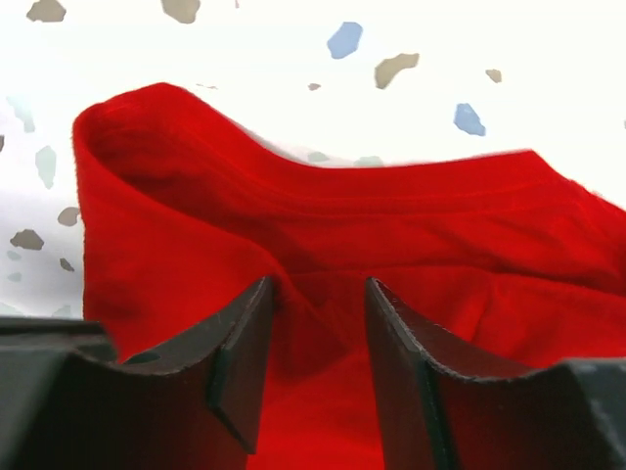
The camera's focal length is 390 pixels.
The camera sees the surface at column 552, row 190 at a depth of 142 mm.
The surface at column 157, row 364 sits 67 mm from the camera.
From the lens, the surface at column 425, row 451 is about 69 mm away.
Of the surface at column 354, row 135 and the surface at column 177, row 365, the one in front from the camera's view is the surface at column 177, row 365.
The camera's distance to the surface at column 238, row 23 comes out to 153 mm.
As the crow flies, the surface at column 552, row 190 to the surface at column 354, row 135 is 77 mm.
